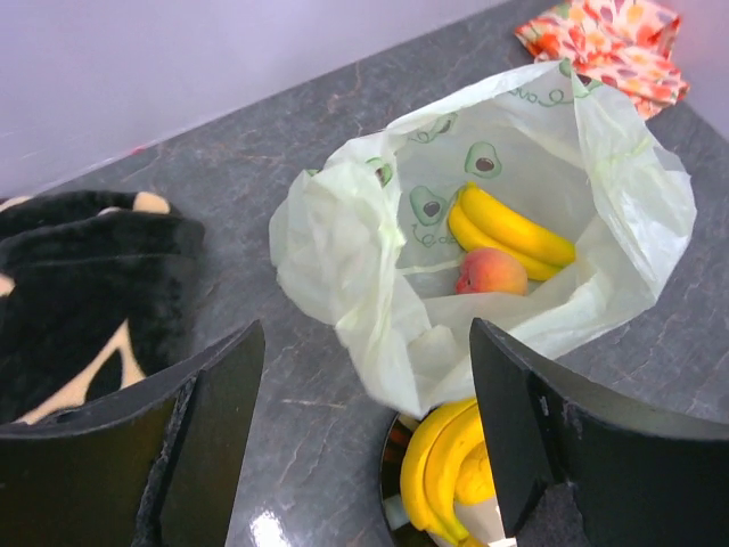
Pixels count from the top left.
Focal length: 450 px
Sideways, where's the peach compared to the fingertips? In millimeters, please. 128 to the right
Distance between end-effector fingertips and the yellow fruit at 490,215? In millimeters, please. 397
how far do I still have to push forward to be even with the peach
In millimeters, please. 223
How far are the pincers' tips from the plastic bag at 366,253? In millimeters, please. 105
